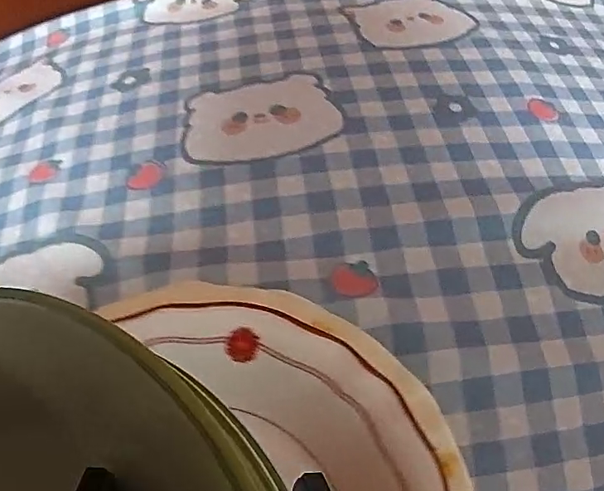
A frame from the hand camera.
Query: Point column 360, row 276 or point column 79, row 342, which one's closer?
Result: I'd say point column 79, row 342.
Query: Compute the norm of the vector from point column 224, row 342 to point column 372, row 174. No need to be exact.
Result: It comes to 15 cm.
Query: Need depth of point column 316, row 80 from the camera. No need to be exact.
Result: That's 34 cm.
Query: Estimate the distance between the camera and point column 224, row 342. No need to be exact.
Result: 18 cm, roughly.
Query: Point column 372, row 174 and point column 446, row 305: which one is nearer to the camera?
Result: Point column 446, row 305, it seems.
